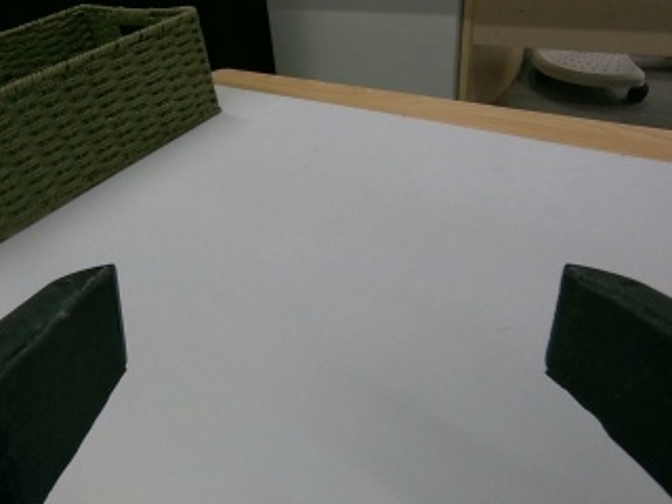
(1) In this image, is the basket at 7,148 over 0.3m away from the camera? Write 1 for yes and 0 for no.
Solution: 1
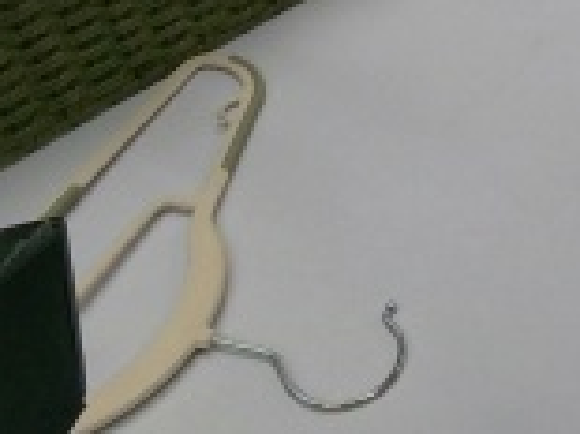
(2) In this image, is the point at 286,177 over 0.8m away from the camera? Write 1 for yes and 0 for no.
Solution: 0
